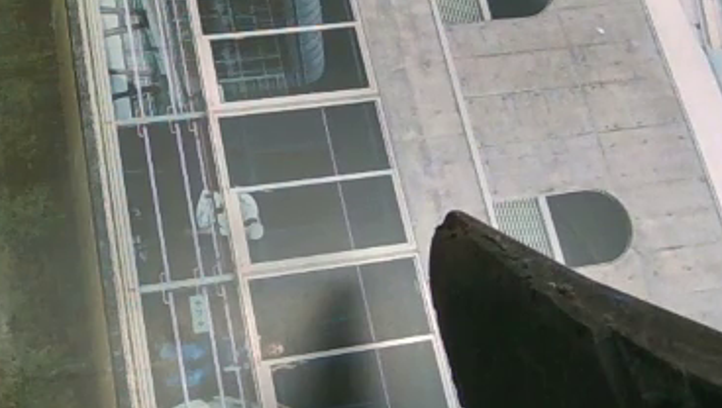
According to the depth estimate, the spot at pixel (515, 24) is 21.0 centimeters from the camera.
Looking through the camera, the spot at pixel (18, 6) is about 17.6 centimeters away.
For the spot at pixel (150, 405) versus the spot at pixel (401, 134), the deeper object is the spot at pixel (401, 134).
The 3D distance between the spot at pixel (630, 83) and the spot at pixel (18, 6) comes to 14.4 centimeters.
